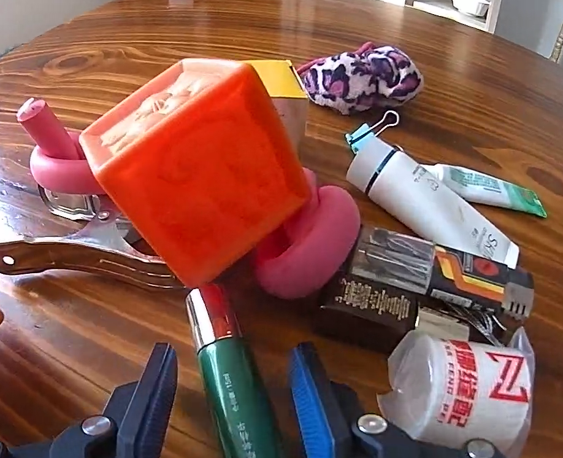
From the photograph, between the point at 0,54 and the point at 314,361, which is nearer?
the point at 314,361

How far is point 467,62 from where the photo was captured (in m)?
0.38

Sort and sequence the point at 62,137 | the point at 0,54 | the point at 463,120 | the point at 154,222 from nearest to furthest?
the point at 154,222
the point at 62,137
the point at 463,120
the point at 0,54

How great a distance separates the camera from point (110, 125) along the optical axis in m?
0.12

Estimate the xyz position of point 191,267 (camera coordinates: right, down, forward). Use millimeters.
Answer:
(-28, 12, 115)

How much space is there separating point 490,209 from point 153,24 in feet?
1.41

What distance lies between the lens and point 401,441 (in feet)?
0.23

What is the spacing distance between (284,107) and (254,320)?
3.69 inches

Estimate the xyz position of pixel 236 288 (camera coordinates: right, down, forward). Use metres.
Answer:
(-0.019, 0.025, 0.155)

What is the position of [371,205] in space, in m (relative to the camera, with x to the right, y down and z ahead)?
(0.047, -0.012, 0.192)

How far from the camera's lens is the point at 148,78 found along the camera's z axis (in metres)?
0.29

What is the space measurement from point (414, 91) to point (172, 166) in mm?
211

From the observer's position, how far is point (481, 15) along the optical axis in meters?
1.22

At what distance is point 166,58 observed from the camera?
32.4 centimetres

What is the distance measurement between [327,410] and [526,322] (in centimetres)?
12.7

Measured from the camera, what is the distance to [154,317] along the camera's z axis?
143 millimetres

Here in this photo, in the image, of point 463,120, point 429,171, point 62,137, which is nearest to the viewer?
point 62,137

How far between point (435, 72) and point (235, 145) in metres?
0.32

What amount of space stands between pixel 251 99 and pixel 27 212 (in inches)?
6.22

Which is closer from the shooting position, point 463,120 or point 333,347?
point 333,347

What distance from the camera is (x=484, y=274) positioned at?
129 millimetres

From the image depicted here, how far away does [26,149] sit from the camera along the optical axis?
222 mm

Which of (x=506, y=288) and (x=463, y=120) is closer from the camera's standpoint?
(x=506, y=288)
